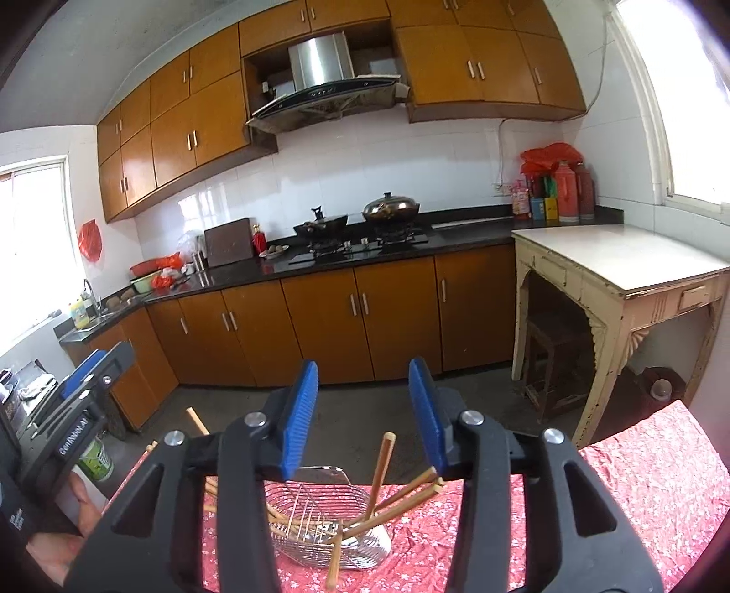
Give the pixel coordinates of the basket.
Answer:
[315,516]

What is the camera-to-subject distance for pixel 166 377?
158.4 centimetres

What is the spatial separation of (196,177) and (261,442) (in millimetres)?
2030

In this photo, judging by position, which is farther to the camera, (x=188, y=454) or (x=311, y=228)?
(x=311, y=228)

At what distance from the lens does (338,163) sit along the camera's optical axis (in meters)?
1.59

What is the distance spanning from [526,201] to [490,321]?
0.81 meters

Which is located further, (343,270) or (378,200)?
(378,200)

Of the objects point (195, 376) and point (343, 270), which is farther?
point (195, 376)

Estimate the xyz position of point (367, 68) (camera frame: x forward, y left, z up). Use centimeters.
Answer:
(133.5, -2.2, 144.7)

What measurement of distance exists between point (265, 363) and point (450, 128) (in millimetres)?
1792

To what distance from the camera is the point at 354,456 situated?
1.06 meters

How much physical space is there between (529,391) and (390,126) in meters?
1.65

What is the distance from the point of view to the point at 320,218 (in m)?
1.42

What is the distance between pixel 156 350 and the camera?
5.031 ft

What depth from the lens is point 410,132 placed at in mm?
1480

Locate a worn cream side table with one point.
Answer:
(621, 265)

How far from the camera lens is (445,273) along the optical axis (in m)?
1.22

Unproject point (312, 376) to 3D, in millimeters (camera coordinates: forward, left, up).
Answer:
(109, 21, -32)

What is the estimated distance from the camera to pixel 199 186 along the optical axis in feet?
5.63
